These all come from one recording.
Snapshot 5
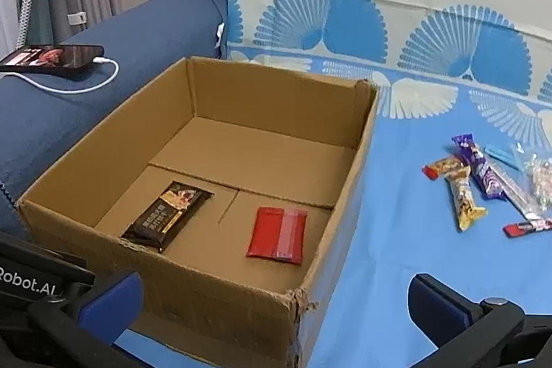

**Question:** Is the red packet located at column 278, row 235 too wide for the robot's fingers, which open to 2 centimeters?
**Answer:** Yes.

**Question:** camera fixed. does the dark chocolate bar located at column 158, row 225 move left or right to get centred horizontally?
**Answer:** right

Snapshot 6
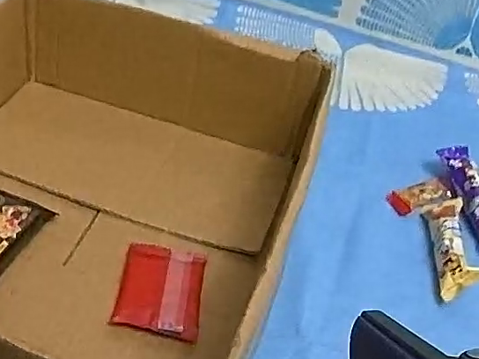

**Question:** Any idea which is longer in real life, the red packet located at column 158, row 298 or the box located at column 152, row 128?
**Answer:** box

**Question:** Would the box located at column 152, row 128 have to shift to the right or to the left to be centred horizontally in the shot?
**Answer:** right

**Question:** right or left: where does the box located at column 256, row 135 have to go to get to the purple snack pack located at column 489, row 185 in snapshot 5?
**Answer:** right

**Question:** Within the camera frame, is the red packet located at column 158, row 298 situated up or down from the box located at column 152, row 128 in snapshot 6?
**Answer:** down

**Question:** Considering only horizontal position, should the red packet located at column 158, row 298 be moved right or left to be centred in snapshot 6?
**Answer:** right

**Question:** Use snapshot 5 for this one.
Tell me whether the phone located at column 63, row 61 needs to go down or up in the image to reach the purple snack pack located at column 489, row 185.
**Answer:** down

